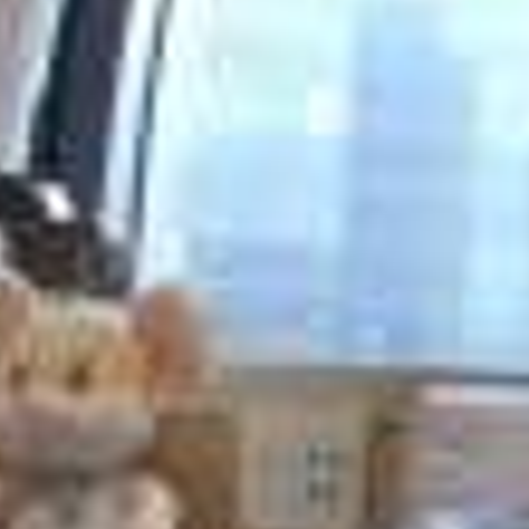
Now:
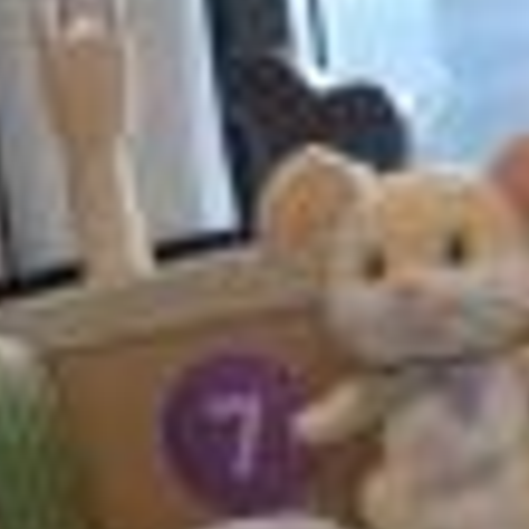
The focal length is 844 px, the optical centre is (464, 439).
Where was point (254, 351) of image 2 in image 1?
out of view
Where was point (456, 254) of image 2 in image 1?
[78, 382]
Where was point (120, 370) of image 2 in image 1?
out of view
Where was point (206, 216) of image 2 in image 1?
out of view
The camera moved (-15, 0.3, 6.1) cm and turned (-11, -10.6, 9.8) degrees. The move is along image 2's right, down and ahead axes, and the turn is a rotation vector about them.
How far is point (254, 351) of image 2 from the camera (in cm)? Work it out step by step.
In image 1: out of view, so can't triangulate
Depth by eye ≈ 55.1 cm
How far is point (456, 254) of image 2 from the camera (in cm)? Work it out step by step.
In image 1: (78, 382)
Lens distortion: too large to triangulate
Depth by eye ≈ 44.1 cm
